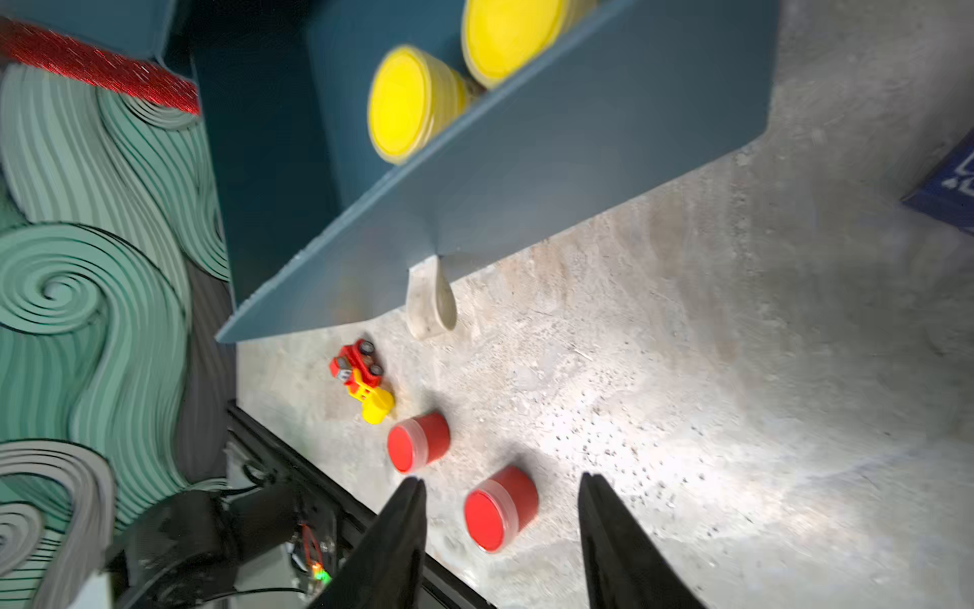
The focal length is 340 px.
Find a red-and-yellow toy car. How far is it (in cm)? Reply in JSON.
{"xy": [353, 366], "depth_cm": 29.3}
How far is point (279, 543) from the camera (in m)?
0.38
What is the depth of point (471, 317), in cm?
23.0
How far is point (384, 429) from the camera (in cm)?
30.1
